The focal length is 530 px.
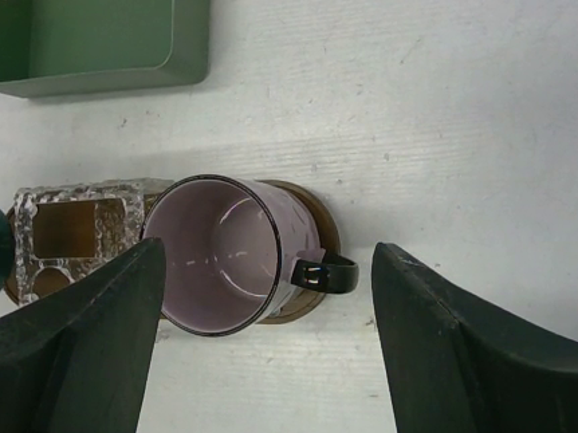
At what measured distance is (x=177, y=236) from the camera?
326 mm

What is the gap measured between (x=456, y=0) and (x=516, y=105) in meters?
0.08

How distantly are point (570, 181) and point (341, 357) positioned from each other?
7.55 inches

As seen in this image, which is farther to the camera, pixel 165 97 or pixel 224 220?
pixel 165 97

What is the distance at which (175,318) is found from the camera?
0.30 m

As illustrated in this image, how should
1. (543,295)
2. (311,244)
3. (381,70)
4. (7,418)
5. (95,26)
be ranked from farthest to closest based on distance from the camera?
(95,26), (381,70), (543,295), (311,244), (7,418)

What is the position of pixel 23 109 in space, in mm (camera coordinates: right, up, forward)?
(-251, 101, 485)

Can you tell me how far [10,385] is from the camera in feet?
0.21

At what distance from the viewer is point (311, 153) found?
1.279 feet

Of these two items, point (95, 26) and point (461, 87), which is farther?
point (95, 26)

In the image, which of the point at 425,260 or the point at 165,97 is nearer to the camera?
the point at 425,260

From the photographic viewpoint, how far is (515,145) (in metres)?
0.34

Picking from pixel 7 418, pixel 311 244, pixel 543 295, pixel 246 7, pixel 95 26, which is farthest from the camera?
pixel 95 26

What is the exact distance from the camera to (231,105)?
1.352 ft

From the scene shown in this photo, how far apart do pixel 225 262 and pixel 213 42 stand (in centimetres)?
17.8

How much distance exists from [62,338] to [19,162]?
0.46 metres

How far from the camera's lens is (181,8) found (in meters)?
0.38

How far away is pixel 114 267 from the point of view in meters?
0.12

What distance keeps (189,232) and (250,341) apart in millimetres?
113

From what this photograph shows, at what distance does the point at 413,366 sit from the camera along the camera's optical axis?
109mm

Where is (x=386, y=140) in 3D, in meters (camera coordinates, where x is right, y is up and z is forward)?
(0.069, 0.054, 0.372)

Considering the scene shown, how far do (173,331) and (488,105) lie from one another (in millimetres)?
291

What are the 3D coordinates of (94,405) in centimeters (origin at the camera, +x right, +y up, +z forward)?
(-3.5, -3.4, 9.5)
